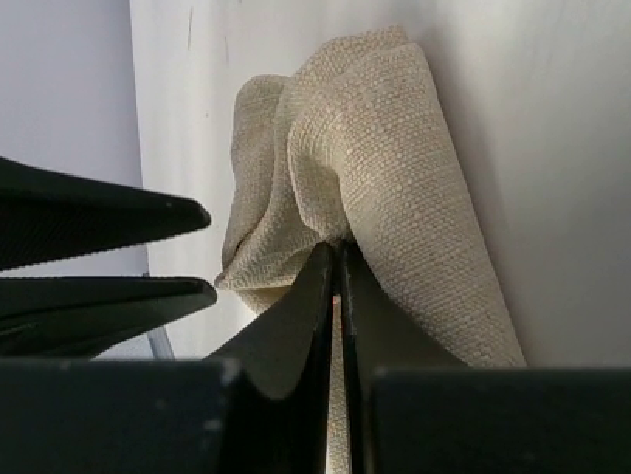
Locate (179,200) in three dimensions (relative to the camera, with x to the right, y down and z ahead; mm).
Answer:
(-34, -9, 152)

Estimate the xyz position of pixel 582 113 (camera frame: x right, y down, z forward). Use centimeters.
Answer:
(4.0, -1.8, 8.8)

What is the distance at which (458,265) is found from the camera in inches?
4.29

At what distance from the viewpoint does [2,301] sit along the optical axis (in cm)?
12.0

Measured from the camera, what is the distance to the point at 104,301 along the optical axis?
13.1cm

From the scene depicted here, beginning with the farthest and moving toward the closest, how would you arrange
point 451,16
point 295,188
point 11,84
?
1. point 11,84
2. point 295,188
3. point 451,16

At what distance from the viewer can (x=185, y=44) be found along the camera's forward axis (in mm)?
312

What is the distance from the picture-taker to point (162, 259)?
51.5cm

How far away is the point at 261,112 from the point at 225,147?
0.400 feet

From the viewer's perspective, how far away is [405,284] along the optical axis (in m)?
0.112

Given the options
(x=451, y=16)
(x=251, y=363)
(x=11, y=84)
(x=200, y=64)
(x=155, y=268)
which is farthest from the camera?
(x=155, y=268)

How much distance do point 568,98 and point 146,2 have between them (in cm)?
36.5

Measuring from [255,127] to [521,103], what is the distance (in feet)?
0.254

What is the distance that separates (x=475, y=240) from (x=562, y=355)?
24 millimetres

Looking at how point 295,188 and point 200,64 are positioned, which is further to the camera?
point 200,64

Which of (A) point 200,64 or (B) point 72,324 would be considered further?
(A) point 200,64

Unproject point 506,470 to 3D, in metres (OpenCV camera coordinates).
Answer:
(0.010, 0.012, 0.031)

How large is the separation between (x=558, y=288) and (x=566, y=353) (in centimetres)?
1.1

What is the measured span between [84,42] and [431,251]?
482 millimetres

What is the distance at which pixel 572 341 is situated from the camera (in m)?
0.099

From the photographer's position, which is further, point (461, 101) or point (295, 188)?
point (295, 188)

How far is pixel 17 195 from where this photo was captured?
130 millimetres

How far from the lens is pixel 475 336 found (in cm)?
10.6
